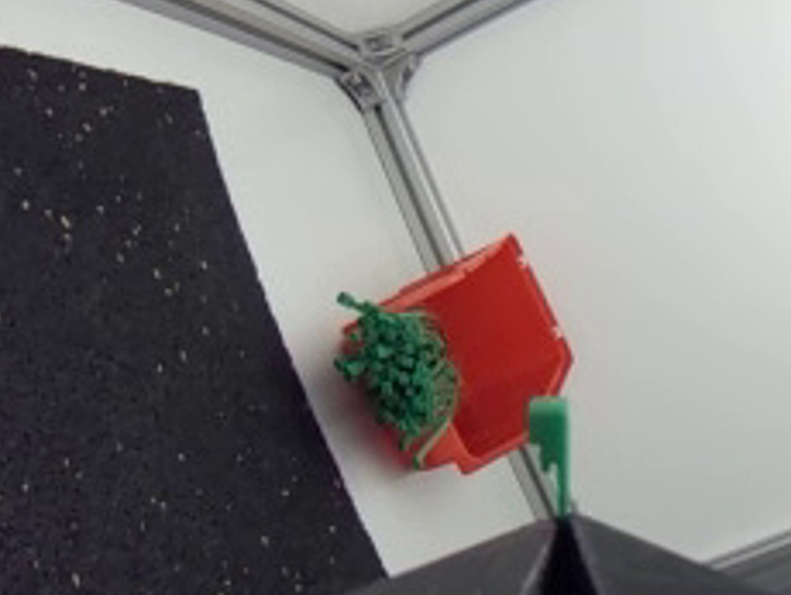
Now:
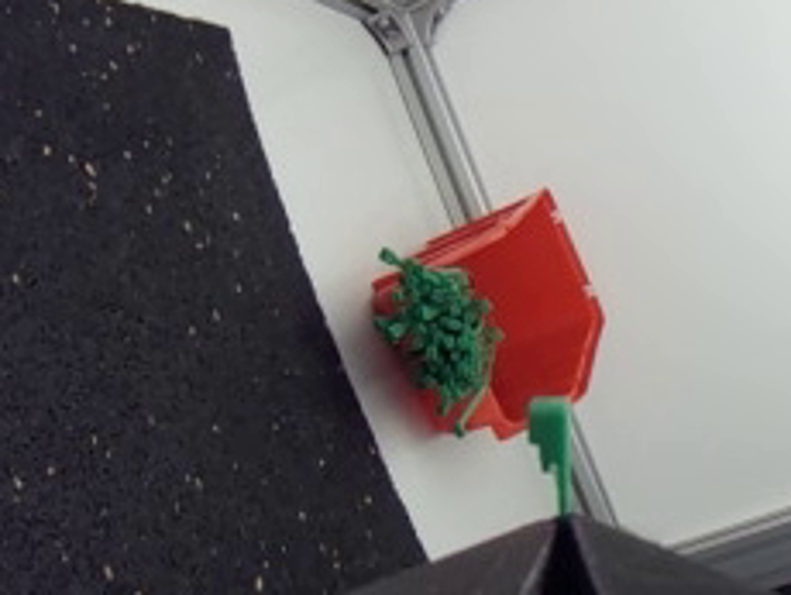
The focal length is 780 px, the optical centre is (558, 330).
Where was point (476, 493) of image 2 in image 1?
[443, 522]
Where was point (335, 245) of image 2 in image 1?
[303, 293]
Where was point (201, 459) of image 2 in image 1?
[166, 484]
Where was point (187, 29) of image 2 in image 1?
[158, 92]
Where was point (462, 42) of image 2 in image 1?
[433, 97]
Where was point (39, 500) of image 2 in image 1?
[15, 512]
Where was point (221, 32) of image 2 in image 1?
[191, 94]
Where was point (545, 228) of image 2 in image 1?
[511, 272]
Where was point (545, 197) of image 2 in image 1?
[510, 243]
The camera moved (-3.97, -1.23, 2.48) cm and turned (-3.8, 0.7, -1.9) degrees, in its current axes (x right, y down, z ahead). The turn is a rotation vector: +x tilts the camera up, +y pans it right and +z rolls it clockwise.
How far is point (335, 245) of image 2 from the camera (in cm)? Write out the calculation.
In image 1: (303, 293)
Lens distortion: too large to triangulate
Estimated depth ≈ 56.7 cm
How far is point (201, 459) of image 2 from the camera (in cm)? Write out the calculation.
In image 1: (166, 484)
Lens distortion: too large to triangulate
Estimated depth ≈ 33.8 cm
